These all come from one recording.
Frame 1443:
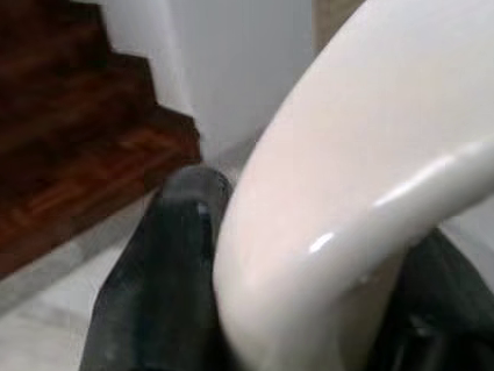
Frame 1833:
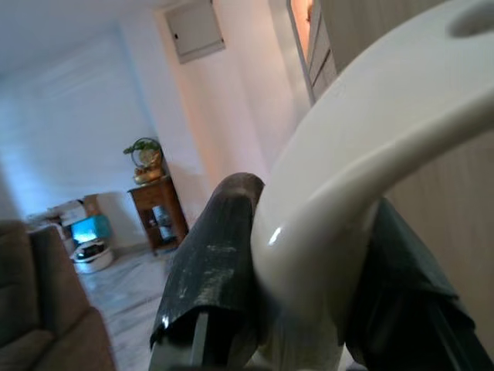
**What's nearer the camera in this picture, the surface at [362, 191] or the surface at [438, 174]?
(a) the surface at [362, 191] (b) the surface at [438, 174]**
a

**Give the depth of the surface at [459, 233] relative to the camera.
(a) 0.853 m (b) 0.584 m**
a

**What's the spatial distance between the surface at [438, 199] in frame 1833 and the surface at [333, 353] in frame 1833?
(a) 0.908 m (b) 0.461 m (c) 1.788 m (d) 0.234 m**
a

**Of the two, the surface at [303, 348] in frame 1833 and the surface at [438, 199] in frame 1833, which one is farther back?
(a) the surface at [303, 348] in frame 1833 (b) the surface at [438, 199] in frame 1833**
b

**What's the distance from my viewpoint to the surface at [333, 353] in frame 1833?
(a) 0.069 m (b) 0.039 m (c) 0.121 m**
a

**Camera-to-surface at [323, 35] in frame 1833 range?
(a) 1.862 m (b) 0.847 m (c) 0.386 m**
b

